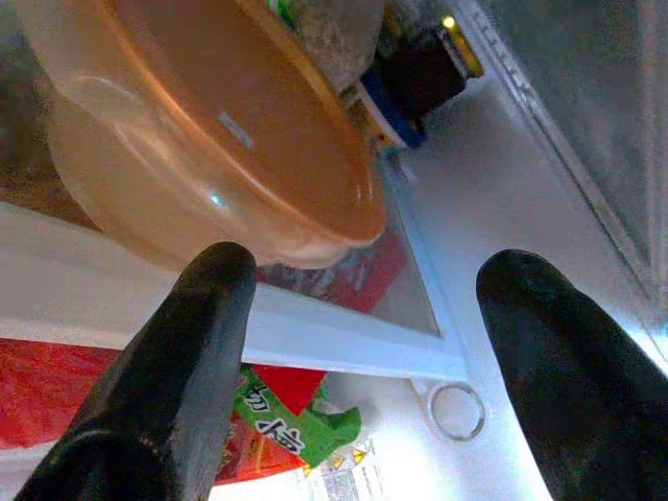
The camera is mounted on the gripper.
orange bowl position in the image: (x=220, y=136)
